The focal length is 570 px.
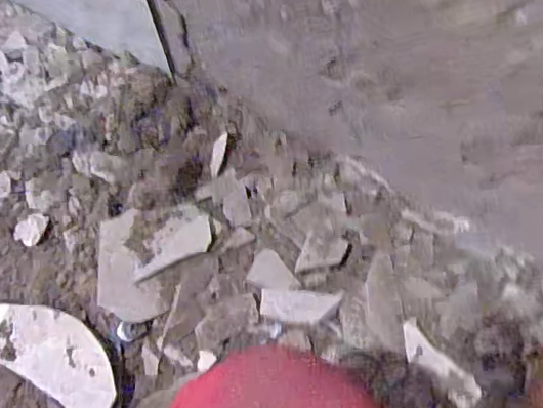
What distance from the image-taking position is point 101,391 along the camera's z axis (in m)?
0.609

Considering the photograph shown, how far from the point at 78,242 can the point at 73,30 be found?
0.366 meters

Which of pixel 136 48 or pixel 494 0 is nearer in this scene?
pixel 494 0

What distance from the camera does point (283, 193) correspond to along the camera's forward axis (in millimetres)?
715

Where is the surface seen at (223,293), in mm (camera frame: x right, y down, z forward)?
(-53, 99, 638)

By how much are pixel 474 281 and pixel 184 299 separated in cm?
35.2

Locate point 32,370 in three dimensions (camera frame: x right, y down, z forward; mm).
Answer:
(-266, 185, 638)

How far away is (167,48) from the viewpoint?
72.3 centimetres

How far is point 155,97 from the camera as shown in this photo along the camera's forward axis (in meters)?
0.756

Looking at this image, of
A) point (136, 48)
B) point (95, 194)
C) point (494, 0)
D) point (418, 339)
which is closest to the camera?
point (494, 0)

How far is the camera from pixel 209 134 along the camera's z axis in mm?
754

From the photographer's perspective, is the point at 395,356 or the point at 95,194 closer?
the point at 395,356

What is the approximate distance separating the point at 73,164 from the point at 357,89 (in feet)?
1.221

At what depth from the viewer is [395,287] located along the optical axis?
68.0cm

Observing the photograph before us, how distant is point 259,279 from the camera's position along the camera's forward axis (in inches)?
25.62

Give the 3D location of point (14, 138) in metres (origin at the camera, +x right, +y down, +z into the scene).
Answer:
(-0.365, -0.093, 0.807)

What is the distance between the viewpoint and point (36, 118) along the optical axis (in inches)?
31.73

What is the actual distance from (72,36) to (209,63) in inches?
11.44

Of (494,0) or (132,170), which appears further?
(132,170)

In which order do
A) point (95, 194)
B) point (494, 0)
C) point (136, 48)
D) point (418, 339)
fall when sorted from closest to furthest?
point (494, 0) → point (418, 339) → point (95, 194) → point (136, 48)

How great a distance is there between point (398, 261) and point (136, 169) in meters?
0.337

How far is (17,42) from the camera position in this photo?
0.873 metres

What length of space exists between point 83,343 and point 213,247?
0.177 metres
